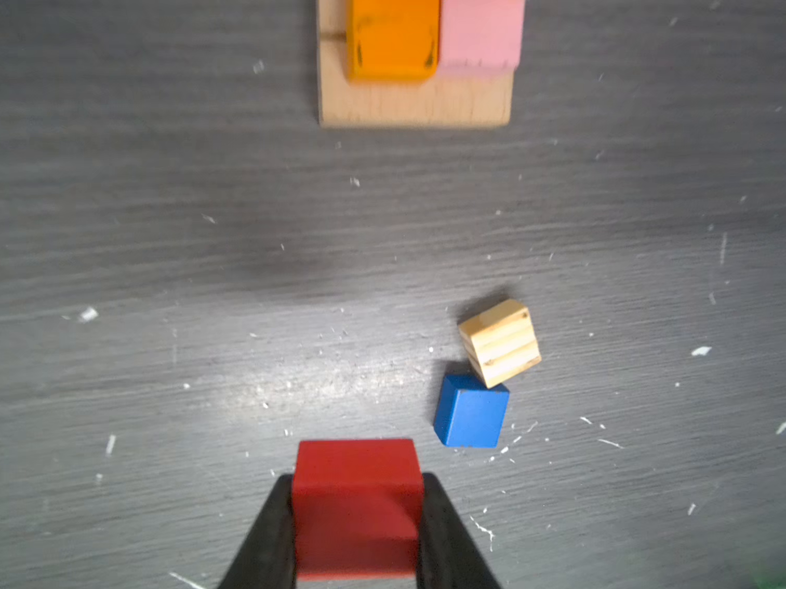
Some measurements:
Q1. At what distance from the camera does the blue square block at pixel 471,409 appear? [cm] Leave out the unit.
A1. 16.9

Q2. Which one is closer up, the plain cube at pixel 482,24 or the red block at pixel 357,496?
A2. red block

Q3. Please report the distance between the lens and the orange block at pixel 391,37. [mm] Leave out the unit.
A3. 112

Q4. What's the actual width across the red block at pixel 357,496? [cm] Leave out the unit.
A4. 3.0

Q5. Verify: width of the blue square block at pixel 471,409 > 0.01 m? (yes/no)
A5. Yes

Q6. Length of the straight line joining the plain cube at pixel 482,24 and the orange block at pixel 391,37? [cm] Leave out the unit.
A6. 3.1

